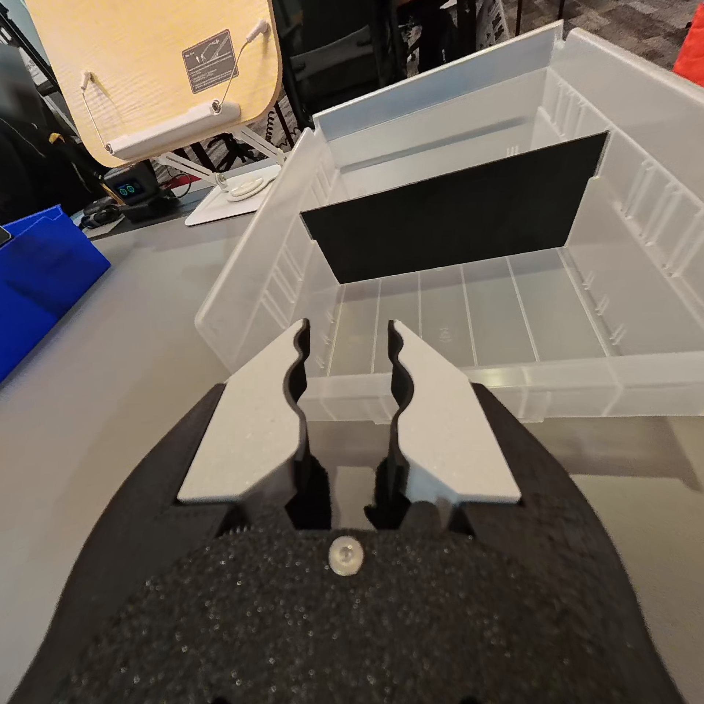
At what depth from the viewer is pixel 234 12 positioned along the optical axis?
1.012ft

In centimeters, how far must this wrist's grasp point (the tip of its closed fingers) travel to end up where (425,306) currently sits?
10.2

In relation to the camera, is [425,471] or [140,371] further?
[140,371]

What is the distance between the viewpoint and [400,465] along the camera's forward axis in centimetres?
7.1

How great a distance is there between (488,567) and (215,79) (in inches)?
19.26

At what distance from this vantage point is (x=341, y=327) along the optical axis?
248 mm

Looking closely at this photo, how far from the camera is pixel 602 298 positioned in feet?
0.595

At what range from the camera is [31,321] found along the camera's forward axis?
16.18 inches

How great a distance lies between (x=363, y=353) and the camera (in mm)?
224

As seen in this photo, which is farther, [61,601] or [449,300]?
[449,300]

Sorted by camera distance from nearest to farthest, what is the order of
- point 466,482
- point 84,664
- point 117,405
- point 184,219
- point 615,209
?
point 84,664
point 466,482
point 615,209
point 117,405
point 184,219

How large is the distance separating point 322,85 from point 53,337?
5.547 ft

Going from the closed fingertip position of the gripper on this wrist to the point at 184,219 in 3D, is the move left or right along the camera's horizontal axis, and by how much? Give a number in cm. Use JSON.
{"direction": "left", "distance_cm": 30.9}

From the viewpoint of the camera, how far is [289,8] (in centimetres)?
125.8

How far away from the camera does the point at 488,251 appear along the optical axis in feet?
0.767

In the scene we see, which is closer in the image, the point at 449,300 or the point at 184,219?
the point at 449,300

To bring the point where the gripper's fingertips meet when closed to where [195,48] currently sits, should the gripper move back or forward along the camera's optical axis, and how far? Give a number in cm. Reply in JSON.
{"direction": "forward", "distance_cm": 18.2}

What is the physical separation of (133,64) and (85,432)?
43.9 cm

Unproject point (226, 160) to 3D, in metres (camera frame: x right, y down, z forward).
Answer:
(-1.209, -1.835, 2.835)

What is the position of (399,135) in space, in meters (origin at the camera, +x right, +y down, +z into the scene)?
(0.048, -0.216, 0.294)

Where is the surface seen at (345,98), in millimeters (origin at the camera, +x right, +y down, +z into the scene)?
(-32, -1269, 1480)

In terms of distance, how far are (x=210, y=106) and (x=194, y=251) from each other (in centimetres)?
18.7

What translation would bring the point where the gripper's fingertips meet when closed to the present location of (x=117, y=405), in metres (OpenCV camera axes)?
(-0.222, 0.066, 0.127)

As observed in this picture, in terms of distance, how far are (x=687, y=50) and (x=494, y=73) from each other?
157.5 centimetres

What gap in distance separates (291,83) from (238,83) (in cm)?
153.0

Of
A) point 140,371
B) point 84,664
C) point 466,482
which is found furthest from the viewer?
point 140,371

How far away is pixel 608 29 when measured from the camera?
7.194 feet
